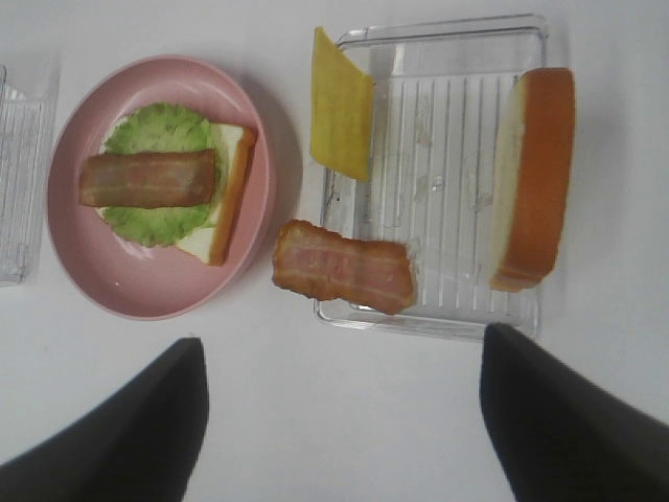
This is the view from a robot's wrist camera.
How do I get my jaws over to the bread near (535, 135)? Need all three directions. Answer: 84 mm to the right, 33 mm up and 111 mm forward.
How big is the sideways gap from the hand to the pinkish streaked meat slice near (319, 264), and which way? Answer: 6 mm to the left.
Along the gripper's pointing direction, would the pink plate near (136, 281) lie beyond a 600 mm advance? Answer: Nope.
